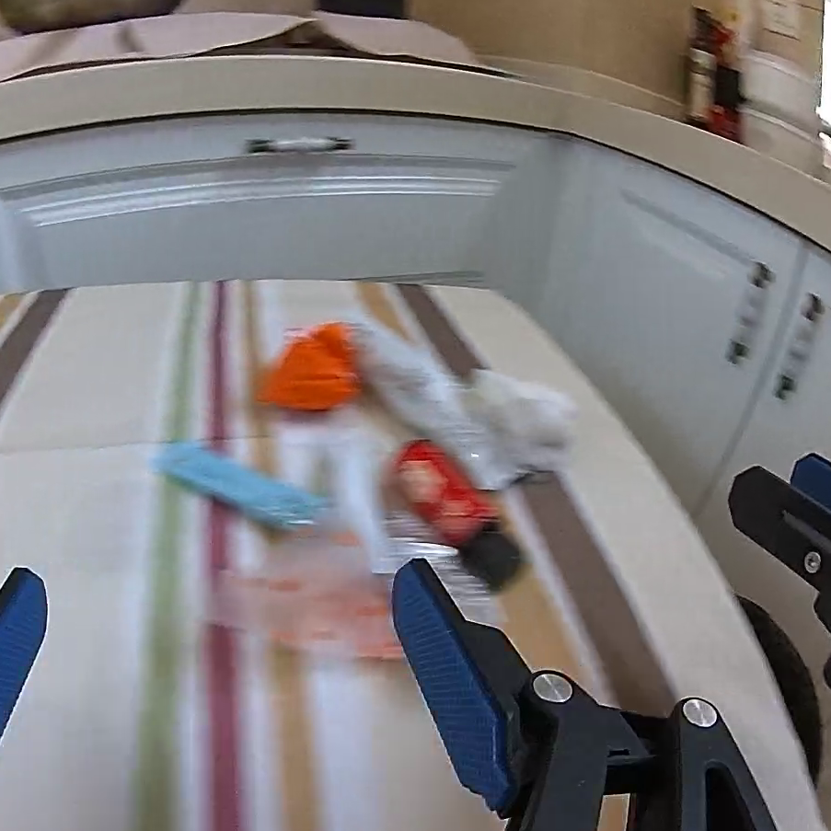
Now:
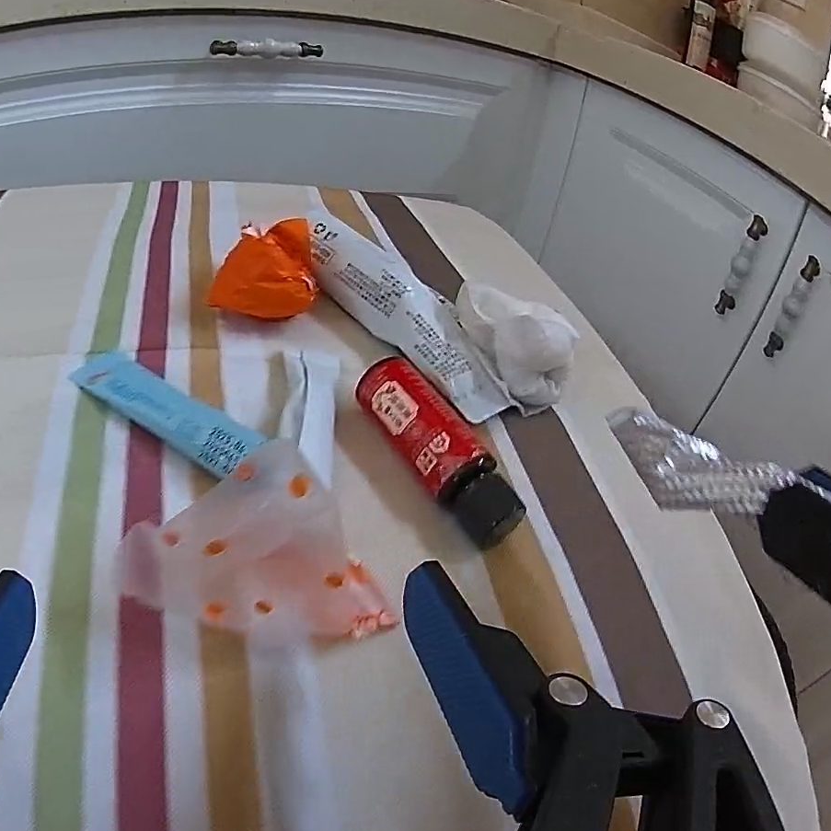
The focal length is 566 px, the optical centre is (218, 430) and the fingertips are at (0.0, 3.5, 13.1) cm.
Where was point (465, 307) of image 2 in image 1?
[478, 392]
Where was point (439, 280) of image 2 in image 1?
[459, 366]
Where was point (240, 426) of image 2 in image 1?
[300, 493]
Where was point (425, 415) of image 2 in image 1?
[447, 485]
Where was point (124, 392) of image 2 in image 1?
[201, 473]
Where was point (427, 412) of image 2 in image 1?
[449, 483]
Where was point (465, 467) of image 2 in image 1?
[481, 526]
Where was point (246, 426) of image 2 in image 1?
[305, 493]
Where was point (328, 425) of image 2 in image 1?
[367, 497]
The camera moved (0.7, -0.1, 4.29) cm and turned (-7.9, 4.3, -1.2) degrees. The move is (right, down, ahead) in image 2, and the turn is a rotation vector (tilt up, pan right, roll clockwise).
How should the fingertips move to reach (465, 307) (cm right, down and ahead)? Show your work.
In image 1: (478, 392)
Lens distortion: too large to triangulate
Estimated depth ≈ 20.1 cm
Right of the camera ≈ 9.6 cm
Down from the camera ≈ -4.8 cm
Offset = (right, down, depth) − fingertips = (9.6, -4.8, 20.1) − (0.0, 3.5, 13.1) = (9.6, -8.3, 7.0) cm
Between the fingers? no
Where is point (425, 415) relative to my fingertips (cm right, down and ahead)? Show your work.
In image 1: (447, 485)
Lens distortion: too large to triangulate
Estimated depth ≈ 17.1 cm
Right of the camera ≈ 6.6 cm
Down from the camera ≈ -0.5 cm
Offset = (right, down, depth) − fingertips = (6.6, -0.5, 17.1) − (0.0, 3.5, 13.1) = (6.6, -4.0, 4.0) cm
Between the fingers? no
